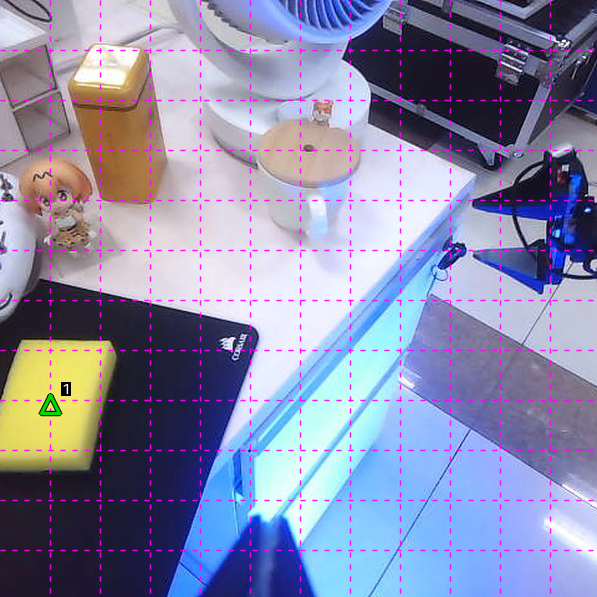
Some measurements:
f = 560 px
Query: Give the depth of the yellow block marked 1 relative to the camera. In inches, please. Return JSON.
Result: {"estimate_in": 16.3}
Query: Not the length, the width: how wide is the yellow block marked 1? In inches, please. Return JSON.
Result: {"estimate_in": 2.9}
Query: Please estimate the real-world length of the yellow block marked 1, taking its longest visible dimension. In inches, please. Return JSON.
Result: {"estimate_in": 4.0}
